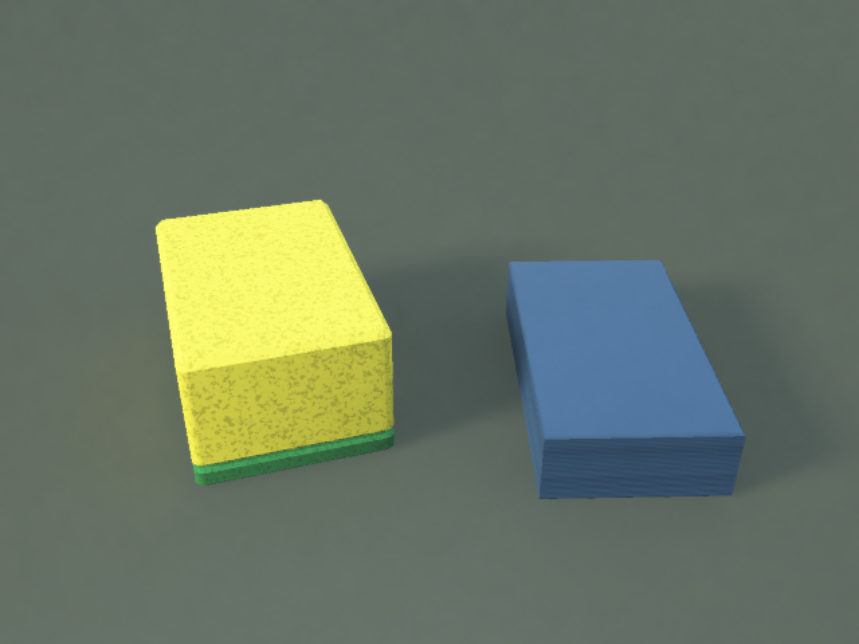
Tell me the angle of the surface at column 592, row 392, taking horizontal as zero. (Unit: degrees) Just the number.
0
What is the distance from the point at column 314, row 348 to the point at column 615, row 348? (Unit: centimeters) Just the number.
8.9
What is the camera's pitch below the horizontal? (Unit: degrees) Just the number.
33
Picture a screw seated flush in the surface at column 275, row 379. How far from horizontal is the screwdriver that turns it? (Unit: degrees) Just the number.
0
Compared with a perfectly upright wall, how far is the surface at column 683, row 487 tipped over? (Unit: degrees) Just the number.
0
